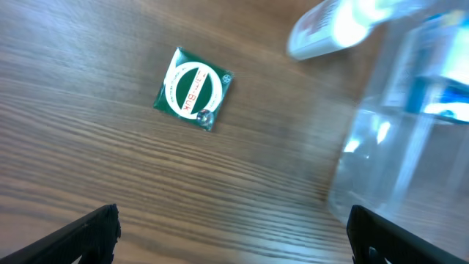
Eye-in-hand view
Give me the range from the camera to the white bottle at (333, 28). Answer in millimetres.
It's about 190 millimetres away.
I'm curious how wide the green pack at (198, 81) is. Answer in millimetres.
I'd estimate 59 millimetres.
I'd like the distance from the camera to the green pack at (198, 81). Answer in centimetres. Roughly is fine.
The green pack at (198, 81) sits about 23 centimetres away.
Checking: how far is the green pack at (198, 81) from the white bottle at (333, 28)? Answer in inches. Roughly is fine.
5 inches
